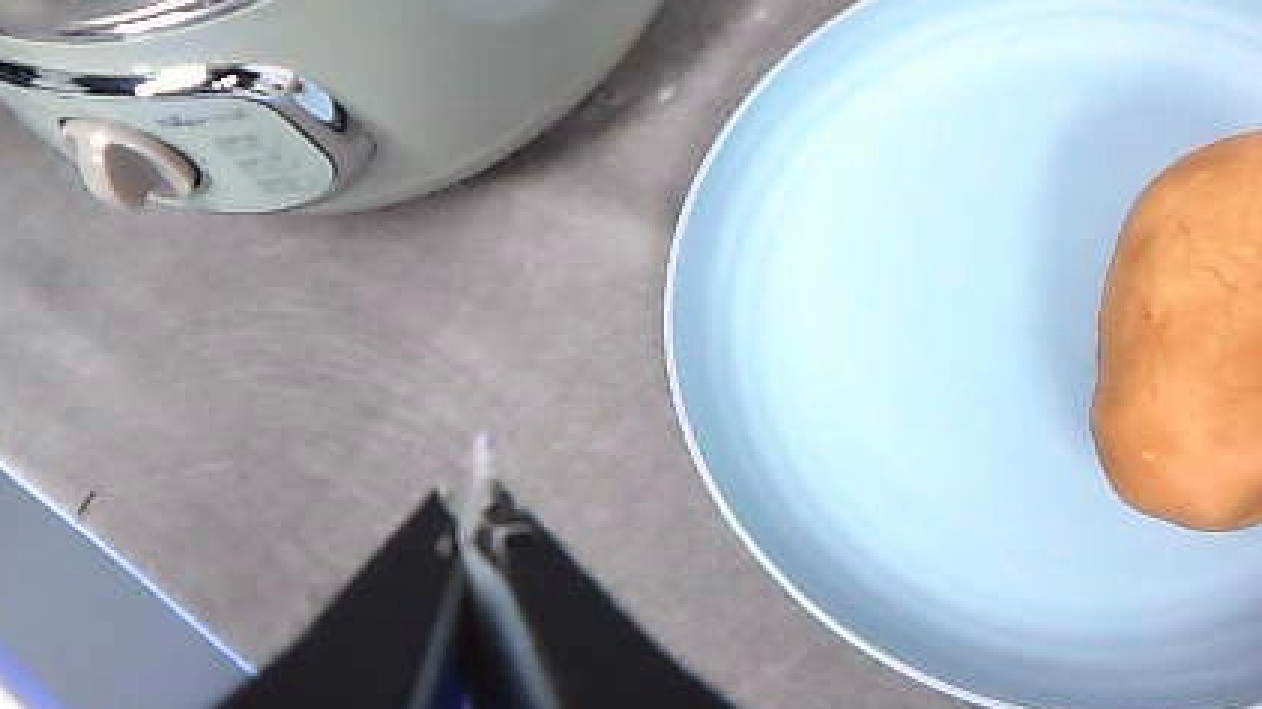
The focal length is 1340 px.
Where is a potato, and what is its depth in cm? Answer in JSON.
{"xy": [1242, 279], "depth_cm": 28.8}
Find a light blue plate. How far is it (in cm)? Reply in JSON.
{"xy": [904, 216], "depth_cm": 37.3}
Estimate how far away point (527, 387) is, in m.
0.40
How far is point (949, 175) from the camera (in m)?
0.37
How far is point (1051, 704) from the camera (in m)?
0.31
